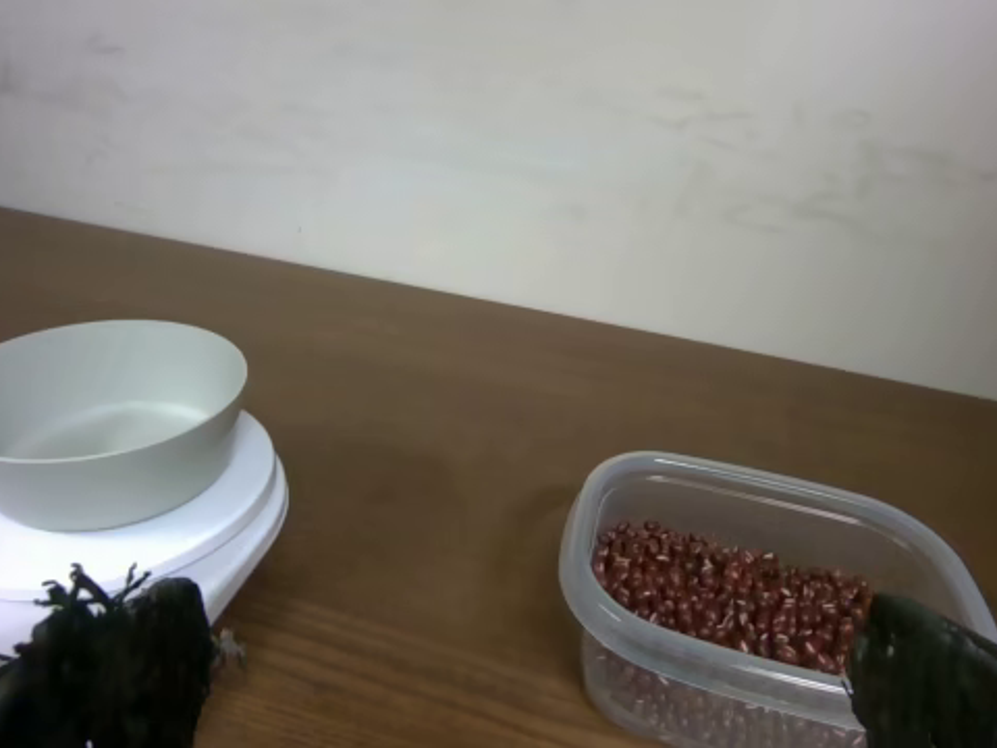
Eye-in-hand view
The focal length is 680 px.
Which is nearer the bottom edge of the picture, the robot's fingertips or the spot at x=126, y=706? The spot at x=126, y=706.
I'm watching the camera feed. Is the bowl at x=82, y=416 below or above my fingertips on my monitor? Above.
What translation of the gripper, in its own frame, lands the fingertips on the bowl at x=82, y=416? Left by 23.1cm, down by 8.7cm, forward by 22.1cm.
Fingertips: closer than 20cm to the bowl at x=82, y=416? Nope.
